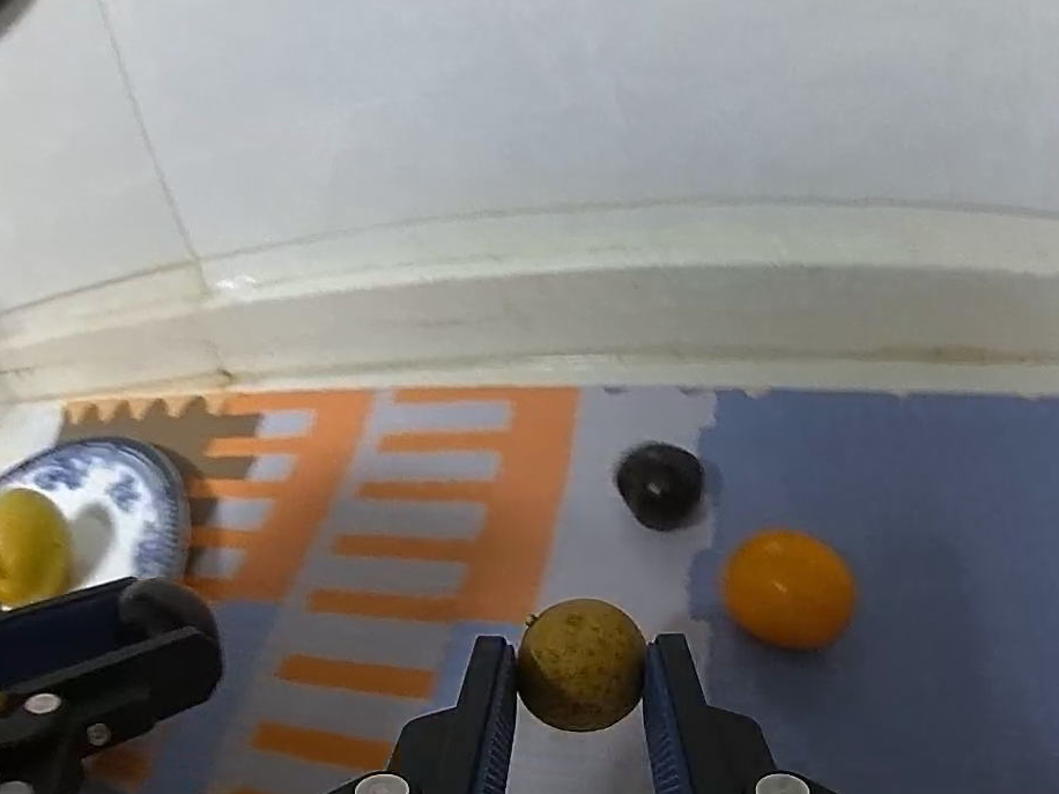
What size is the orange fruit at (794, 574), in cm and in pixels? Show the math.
Actual size: about 2.9 cm
Endpoints: (767, 643), (810, 536)
Apparent size = sqrt((810 - 767)^2 + (643 - 536)^2) = 115 px
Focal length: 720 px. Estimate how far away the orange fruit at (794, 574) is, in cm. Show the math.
Distance = focal length * actual size / apparent size = 720 * 2.9 / 115 = 18.2 cm
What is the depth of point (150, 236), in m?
0.296
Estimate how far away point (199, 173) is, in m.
0.270
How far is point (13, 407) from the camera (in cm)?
36.9
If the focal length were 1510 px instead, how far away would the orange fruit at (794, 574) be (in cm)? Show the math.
Distance = focal length * actual size / apparent size = 1510 * 2.9 / 115 = 38.1 cm
